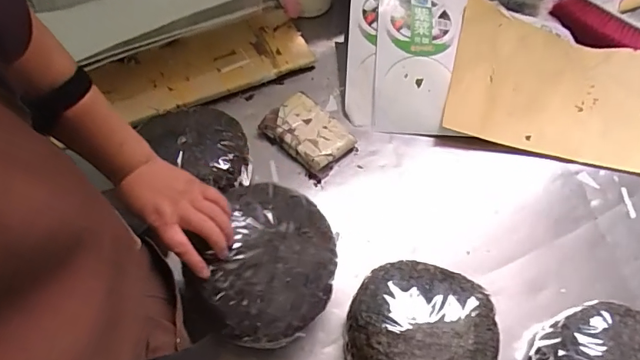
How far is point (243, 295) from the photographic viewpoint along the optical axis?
52.3cm

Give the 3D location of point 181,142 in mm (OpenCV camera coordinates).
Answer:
(-206, -55, 688)

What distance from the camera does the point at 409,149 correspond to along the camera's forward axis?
0.826m

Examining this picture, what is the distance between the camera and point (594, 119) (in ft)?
2.825

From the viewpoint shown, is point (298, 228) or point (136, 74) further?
point (136, 74)

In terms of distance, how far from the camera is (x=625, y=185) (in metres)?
0.795

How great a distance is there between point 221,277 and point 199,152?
0.760 feet

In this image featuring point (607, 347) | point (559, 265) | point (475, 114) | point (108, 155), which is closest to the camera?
point (108, 155)

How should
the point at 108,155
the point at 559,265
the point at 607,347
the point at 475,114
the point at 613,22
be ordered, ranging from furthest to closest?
the point at 613,22
the point at 475,114
the point at 559,265
the point at 607,347
the point at 108,155

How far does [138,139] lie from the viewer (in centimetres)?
52.0

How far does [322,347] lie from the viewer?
65.4 cm

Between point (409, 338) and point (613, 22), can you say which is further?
point (613, 22)

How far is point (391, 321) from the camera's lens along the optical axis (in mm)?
580

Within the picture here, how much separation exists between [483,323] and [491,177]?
29.6 centimetres

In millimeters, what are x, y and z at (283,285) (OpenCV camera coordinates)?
(-43, 124, 547)

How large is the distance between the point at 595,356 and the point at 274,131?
562 mm

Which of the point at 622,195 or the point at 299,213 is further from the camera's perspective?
the point at 622,195

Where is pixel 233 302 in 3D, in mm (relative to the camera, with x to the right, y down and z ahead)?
(-96, 137, 518)

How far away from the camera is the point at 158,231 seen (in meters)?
0.491

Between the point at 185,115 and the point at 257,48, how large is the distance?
24.8 centimetres

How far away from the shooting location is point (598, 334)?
0.576m

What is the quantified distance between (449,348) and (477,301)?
0.077 m

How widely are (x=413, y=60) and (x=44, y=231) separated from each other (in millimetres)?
711
